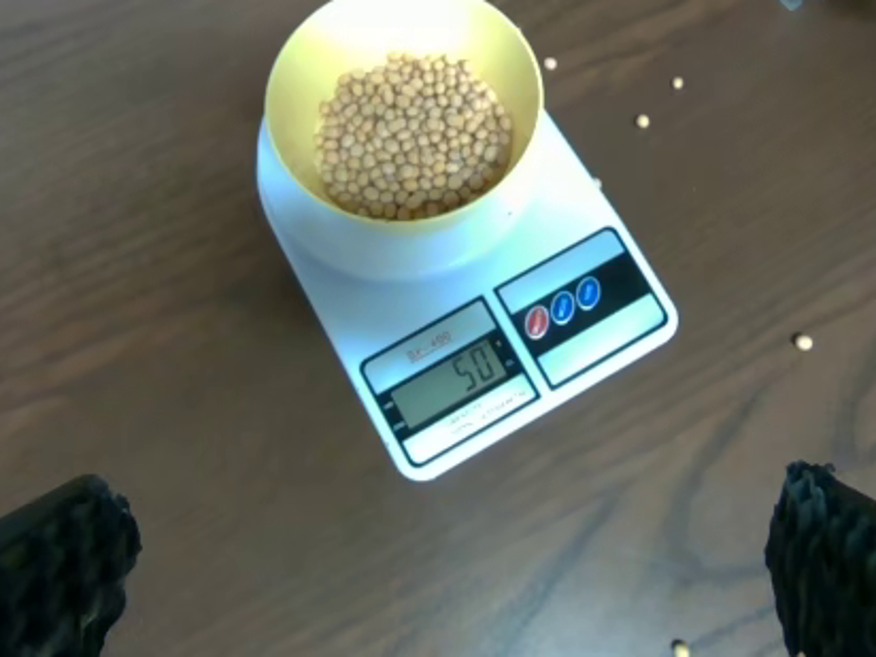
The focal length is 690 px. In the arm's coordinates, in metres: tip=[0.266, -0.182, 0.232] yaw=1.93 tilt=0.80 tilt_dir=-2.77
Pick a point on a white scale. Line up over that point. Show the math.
White scale: pixel (479, 341)
Going straight down, the gripper lands at: (460, 524)
Gap right in the image ≈ 0.009 m
Gap up in the image ≈ 0.082 m
Image right, in the arm's axes = (cos(yaw), sin(yaw)) = (cos(1.93), sin(1.93)) = (-0.352, 0.936)
Image up, in the arm's axes = (-sin(yaw), cos(yaw)) = (-0.936, -0.352)
Move = gap right × image right + gap up × image up = 0.009 × (-0.352, 0.936) + 0.082 × (-0.936, -0.352) = (-0.080, -0.020) m
New position = tip + move = (0.266, -0.182) + (-0.080, -0.020) = (0.186, -0.202) m
Distance to move = √((-0.080)² + (-0.020)²) = 0.082 m
Lined up before moving (within 0.02 m)? 0.082 ≥ 0.02, so no
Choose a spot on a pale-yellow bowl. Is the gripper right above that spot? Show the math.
Pale-yellow bowl: pixel (417, 18)
Going straight down, the gripper lands at: (460, 524)
Gap right in the image ≈ -0.020 m
Gap up in the image ≈ 0.226 m
Image right, in the arm's axes = (cos(yaw), sin(yaw)) = (cos(1.93), sin(1.93)) = (-0.352, 0.936)
Image up, in the arm's axes = (-sin(yaw), cos(yaw)) = (-0.936, -0.352)
Move = gap right × image right + gap up × image up = -0.020 × (-0.352, 0.936) + 0.226 × (-0.936, -0.352) = (-0.204, -0.098) m
New position = tip + move = (0.266, -0.182) + (-0.204, -0.098) = (0.062, -0.280) m
Distance to move = √((-0.204)² + (-0.098)²) = 0.226 m
Lined up (within 0.02 m)? 0.226 ≥ 0.02, so no
